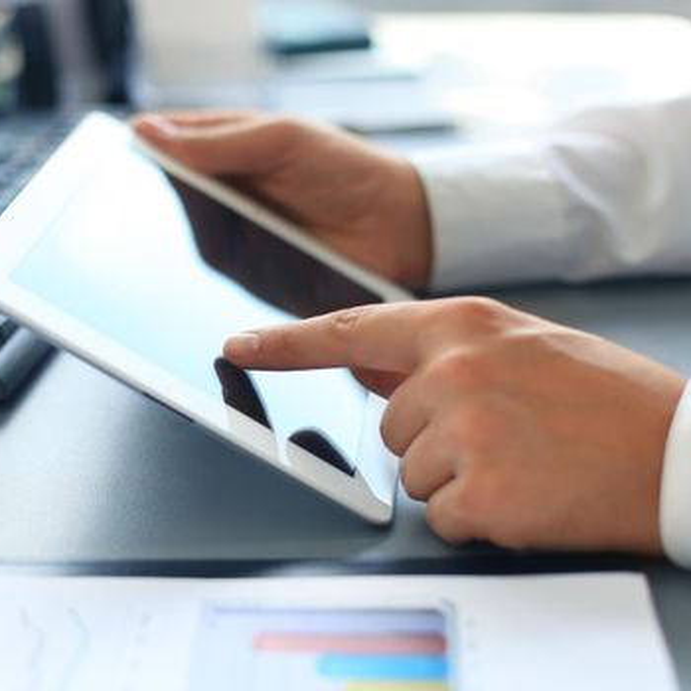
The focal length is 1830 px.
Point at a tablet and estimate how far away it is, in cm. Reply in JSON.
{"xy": [182, 303], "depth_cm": 86.8}
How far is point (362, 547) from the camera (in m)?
0.770
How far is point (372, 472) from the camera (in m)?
0.814
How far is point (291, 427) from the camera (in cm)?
80.4
